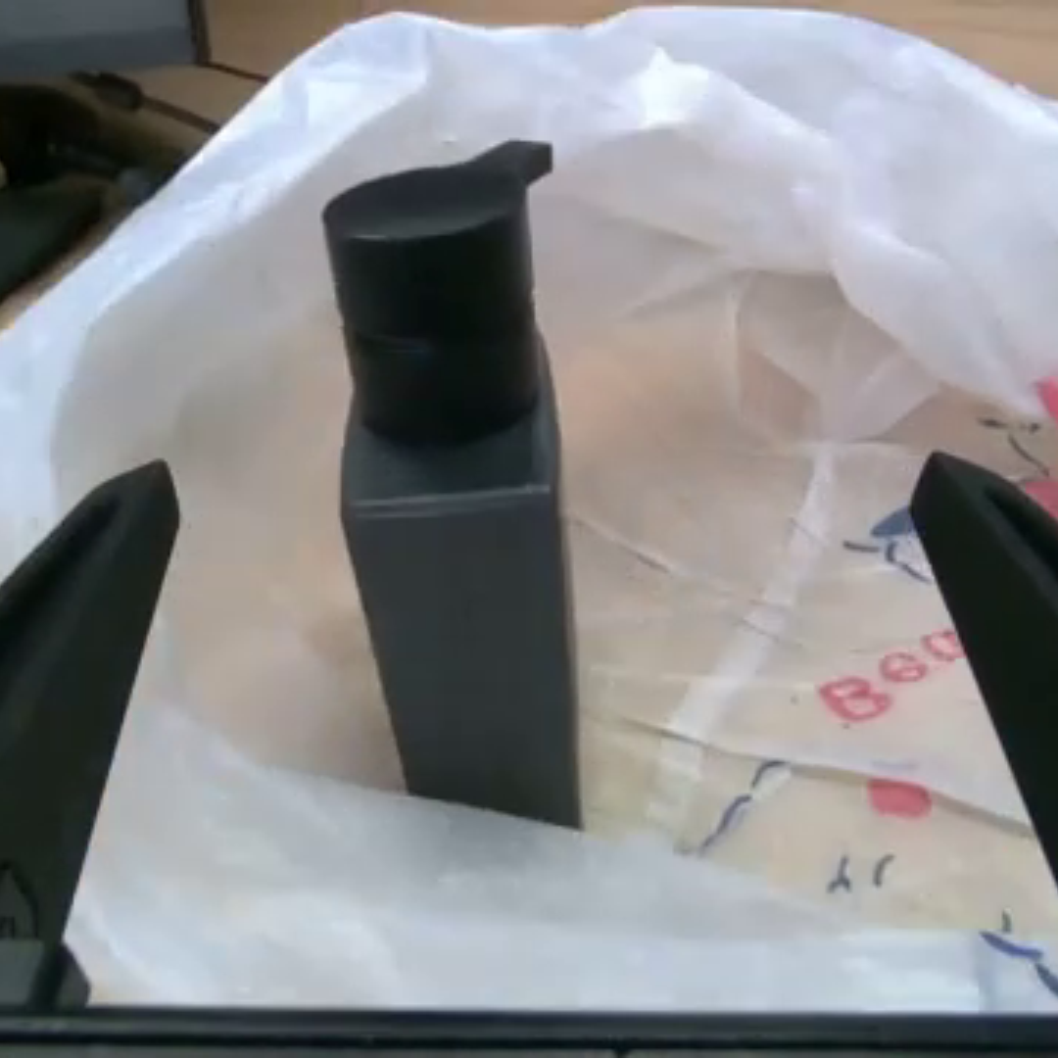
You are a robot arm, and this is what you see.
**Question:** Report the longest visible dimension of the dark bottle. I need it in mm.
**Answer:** About 113 mm.

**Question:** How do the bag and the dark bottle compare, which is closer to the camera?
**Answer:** The dark bottle.

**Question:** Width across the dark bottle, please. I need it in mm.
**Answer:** About 33 mm.

